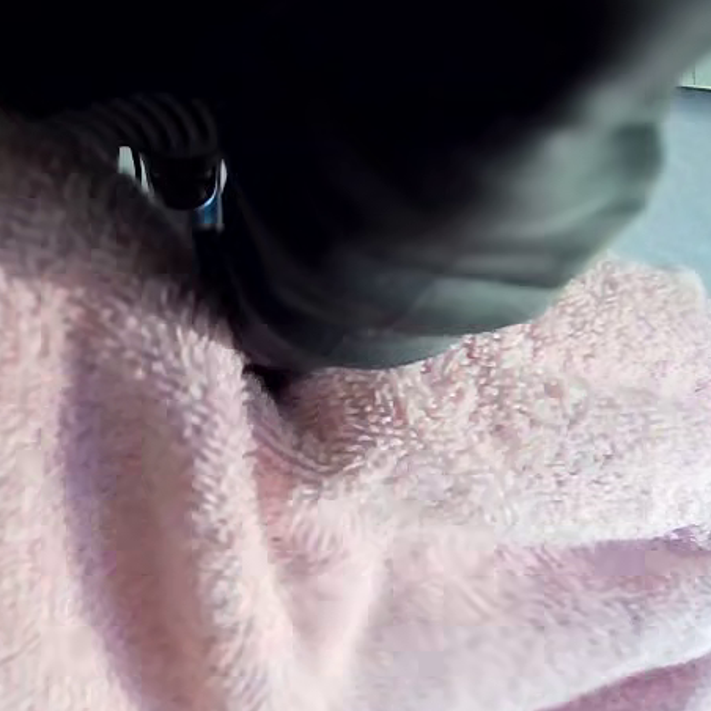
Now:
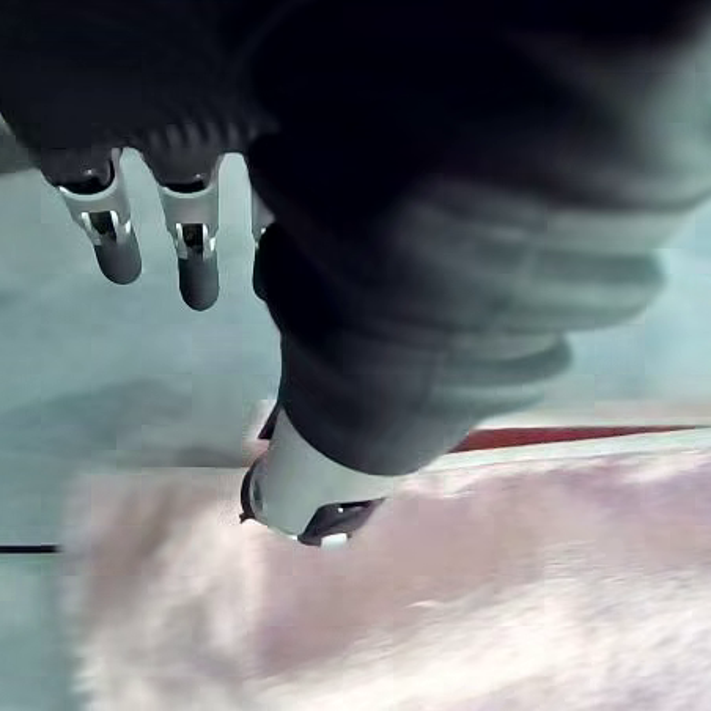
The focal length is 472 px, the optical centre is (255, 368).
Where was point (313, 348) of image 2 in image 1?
on the gripper
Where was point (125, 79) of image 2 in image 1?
on the gripper
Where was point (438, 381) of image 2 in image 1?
moved
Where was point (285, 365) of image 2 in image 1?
on the gripper
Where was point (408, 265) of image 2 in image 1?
on the gripper
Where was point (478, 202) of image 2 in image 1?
on the gripper
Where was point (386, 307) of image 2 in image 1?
on the gripper
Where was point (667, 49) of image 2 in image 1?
on the gripper
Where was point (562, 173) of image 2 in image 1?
on the gripper
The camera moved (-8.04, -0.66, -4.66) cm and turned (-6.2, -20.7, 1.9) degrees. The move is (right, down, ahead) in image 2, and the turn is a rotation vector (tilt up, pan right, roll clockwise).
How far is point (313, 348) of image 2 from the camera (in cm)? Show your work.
Same point in image 1: it moves with the camera, so can't triangulate
Depth ≈ 6.5 cm
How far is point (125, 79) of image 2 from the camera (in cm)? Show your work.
Same point in image 1: it moves with the camera, so can't triangulate
Depth ≈ 6.7 cm
